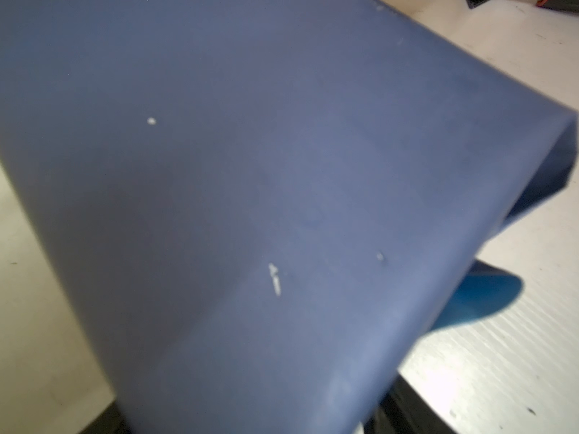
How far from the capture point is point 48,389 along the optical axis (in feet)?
0.309

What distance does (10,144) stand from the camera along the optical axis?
2.23 inches

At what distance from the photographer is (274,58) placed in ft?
0.251

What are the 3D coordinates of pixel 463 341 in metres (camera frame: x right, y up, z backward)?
(0.083, -0.056, -0.124)

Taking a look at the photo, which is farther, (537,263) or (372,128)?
(537,263)

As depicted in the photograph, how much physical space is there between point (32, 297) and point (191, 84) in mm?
125

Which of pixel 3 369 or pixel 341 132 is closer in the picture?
pixel 341 132

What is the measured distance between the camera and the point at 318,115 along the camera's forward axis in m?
0.068

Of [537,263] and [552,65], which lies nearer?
[537,263]

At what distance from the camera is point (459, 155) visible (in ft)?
0.223

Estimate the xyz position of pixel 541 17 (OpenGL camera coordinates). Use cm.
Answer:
(25.3, 18.9, -26.6)

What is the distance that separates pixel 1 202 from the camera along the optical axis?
12.3 cm

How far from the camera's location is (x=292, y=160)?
0.061 m

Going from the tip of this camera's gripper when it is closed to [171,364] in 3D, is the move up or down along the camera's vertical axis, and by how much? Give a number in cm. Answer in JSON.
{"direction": "up", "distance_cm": 2.7}

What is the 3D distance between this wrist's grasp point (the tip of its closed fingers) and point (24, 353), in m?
0.109

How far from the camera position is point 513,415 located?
11.4 cm

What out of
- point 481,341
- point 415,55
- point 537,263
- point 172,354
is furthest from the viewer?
point 537,263

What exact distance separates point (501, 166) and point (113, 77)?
109 millimetres

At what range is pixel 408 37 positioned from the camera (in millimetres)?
87

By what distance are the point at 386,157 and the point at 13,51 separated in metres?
0.112

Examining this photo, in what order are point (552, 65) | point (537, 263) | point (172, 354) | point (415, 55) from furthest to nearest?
point (552, 65) > point (537, 263) > point (415, 55) > point (172, 354)

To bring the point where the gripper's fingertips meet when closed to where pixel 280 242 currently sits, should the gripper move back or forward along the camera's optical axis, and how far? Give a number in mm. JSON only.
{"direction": "back", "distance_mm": 42}

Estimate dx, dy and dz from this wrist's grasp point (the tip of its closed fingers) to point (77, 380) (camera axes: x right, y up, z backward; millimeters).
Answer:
(-82, -15, -3)

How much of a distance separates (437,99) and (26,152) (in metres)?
0.114

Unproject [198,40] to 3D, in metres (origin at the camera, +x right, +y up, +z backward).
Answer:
(-0.029, 0.053, -0.075)

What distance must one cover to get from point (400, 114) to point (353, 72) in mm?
20

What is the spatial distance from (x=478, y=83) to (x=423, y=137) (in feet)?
0.105
